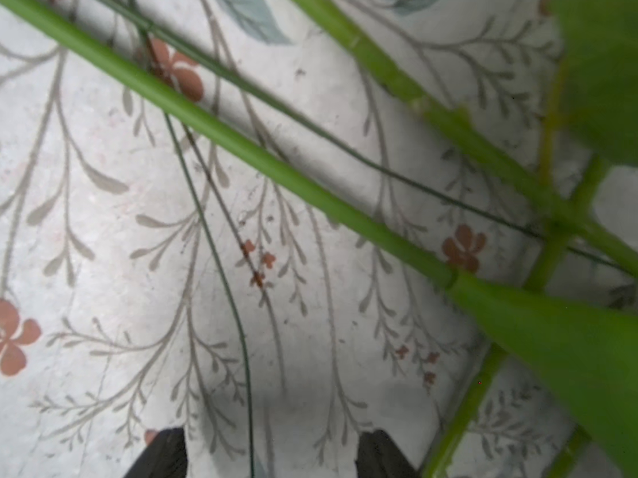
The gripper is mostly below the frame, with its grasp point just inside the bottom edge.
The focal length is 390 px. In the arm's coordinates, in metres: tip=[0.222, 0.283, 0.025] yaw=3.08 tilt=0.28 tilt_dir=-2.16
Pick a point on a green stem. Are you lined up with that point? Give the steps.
Green stem: at (448, 120)
Spot straight below the gripper: (270, 403)
Gap right in the picture ≈ 0.040 m
Gap up in the picture ≈ 0.075 m
Picture right, in the arm's axes = (cos(yaw), sin(yaw)) = (cos(3.08), sin(3.08)) = (-0.998, 0.062)
Picture up, in the arm's axes = (-sin(yaw), cos(yaw)) = (-0.062, -0.998)
Move = gap right × picture right + gap up × picture up = 0.040 × (-0.998, 0.062) + 0.075 × (-0.062, -0.998) = (-0.045, -0.072) m
Target = tip + move = (0.222, 0.283) + (-0.045, -0.072) = (0.177, 0.211) m
Length of the move = √((-0.045)² + (-0.072)²) = 0.085 m
Lined up (within 0.02 m)? 0.085 ≥ 0.02, so no
